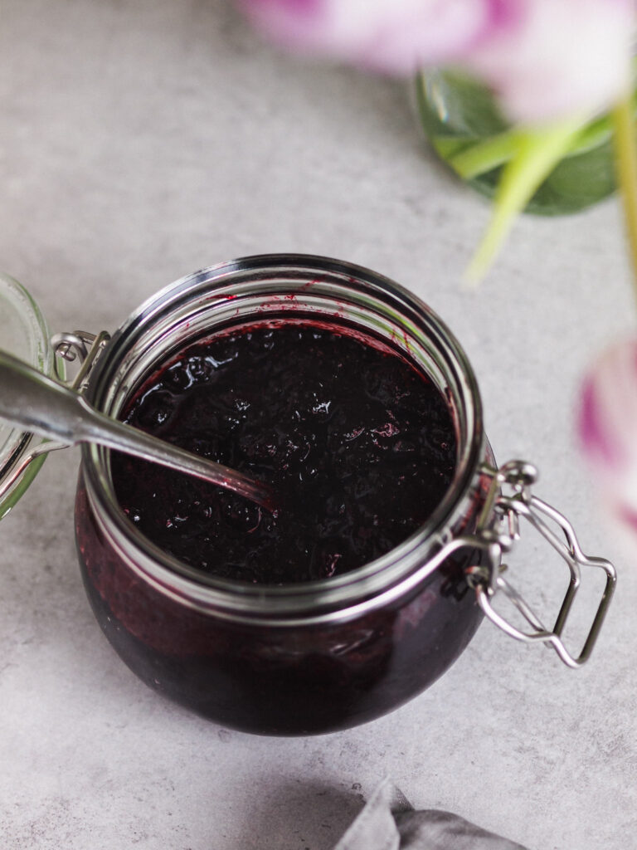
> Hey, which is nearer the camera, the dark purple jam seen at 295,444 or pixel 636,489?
Pixel 636,489.
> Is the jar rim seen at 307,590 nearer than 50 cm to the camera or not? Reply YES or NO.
YES.
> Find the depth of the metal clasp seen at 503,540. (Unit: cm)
32.2 cm.
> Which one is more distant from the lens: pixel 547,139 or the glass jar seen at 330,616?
The glass jar seen at 330,616.
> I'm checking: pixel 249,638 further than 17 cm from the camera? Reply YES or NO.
YES.
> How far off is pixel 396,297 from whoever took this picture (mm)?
357 mm.
